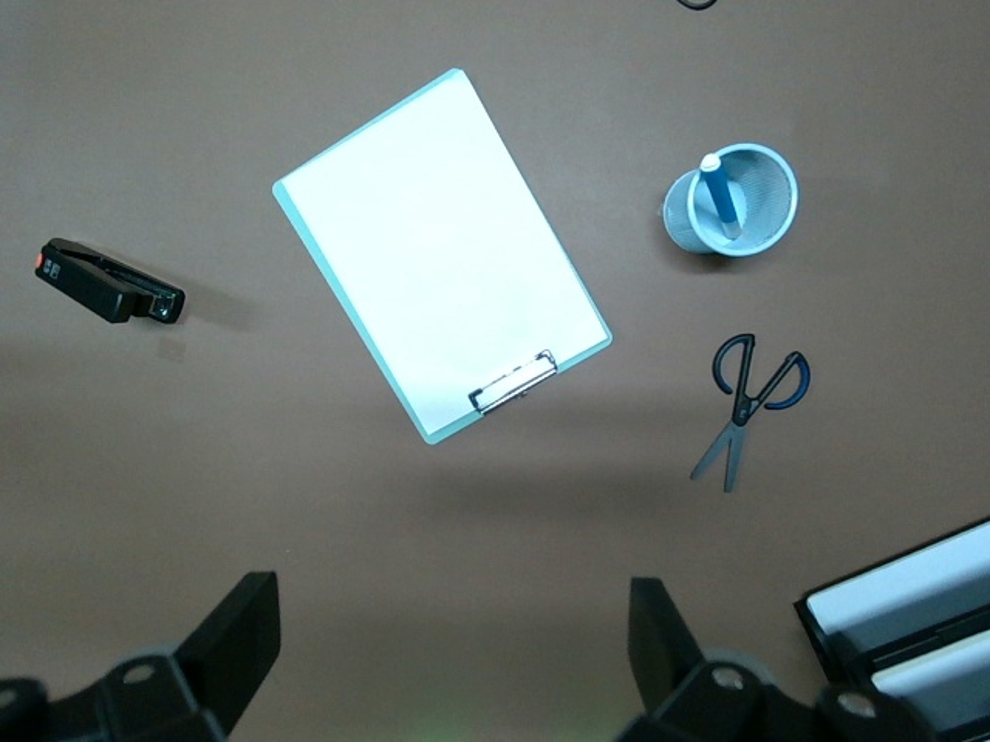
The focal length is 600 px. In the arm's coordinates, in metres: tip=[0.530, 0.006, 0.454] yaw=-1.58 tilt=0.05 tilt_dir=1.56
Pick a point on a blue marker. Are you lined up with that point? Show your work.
Blue marker: pixel (713, 173)
Spot straight below the gripper: (507, 381)
Error right in the picture ≈ 0.170 m
Error up in the picture ≈ 0.181 m
Picture right, in the arm's axes = (cos(yaw), sin(yaw)) = (cos(-1.58), sin(-1.58)) = (-0.009, -1.000)
Picture up, in the arm's axes = (-sin(yaw), cos(yaw)) = (1.000, -0.009)
Move = error right · picture right + error up · picture up = 0.170 · (-0.009, -1.000) + 0.181 · (1.000, -0.009) = (0.179, -0.172) m
Target = tip + move = (0.530, 0.006) + (0.179, -0.172) = (0.709, -0.166) m
Distance to move = √(0.179² + (-0.172)²) = 0.248 m
Lined up (within 0.02 m)? 0.248 ≥ 0.02, so no
